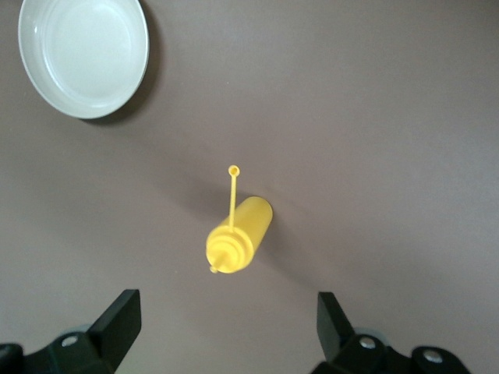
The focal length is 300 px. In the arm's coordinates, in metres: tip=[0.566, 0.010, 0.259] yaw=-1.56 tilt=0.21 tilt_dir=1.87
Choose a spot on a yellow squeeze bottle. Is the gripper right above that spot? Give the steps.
Yellow squeeze bottle: pixel (232, 243)
Where the gripper would land: (279, 199)
Gap right in the image ≈ -0.029 m
Gap up in the image ≈ -0.011 m
Image right, in the arm's axes = (cos(yaw), sin(yaw)) = (cos(-1.56), sin(-1.56)) = (0.011, -1.000)
Image up, in the arm's axes = (-sin(yaw), cos(yaw)) = (1.000, 0.011)
Move = gap right * image right + gap up * image up = -0.029 * (0.011, -1.000) + (-0.011) * (1.000, 0.011) = (-0.011, 0.029) m
New position = tip + move = (0.566, 0.010) + (-0.011, 0.029) = (0.555, 0.039) m
Distance to move = sqrt((-0.011)^2 + 0.029^2) = 0.031 m
Lined up (within 0.02 m)? 0.031 >= 0.02, so no
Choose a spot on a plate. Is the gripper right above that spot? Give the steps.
Plate: pixel (83, 48)
Where the gripper would land: (279, 199)
Gap right in the image ≈ -0.280 m
Gap up in the image ≈ 0.212 m
Image right, in the arm's axes = (cos(yaw), sin(yaw)) = (cos(-1.56), sin(-1.56)) = (0.011, -1.000)
Image up, in the arm's axes = (-sin(yaw), cos(yaw)) = (1.000, 0.011)
Move = gap right * image right + gap up * image up = -0.280 * (0.011, -1.000) + 0.212 * (1.000, 0.011) = (0.209, 0.282) m
New position = tip + move = (0.566, 0.010) + (0.209, 0.282) = (0.775, 0.292) m
Distance to move = sqrt(0.209^2 + 0.282^2) = 0.351 m
Lined up (within 0.02 m)? 0.351 >= 0.02, so no
